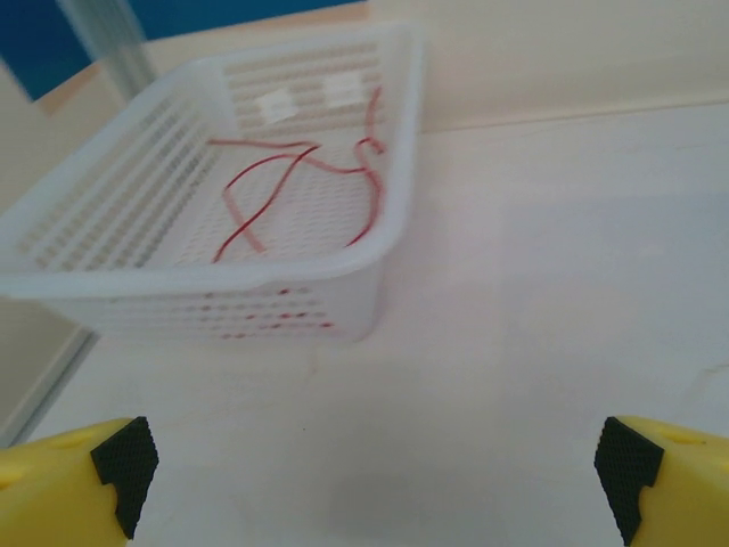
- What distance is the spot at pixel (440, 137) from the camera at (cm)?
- around 46.2 centimetres
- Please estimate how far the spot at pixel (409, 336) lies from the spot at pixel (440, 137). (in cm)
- around 25.7 centimetres
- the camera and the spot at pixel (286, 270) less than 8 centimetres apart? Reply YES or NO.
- NO
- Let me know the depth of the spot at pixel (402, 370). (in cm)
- around 26.8 centimetres
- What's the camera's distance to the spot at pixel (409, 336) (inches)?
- around 11.2 inches
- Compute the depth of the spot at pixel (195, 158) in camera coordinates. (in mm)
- around 456 millimetres
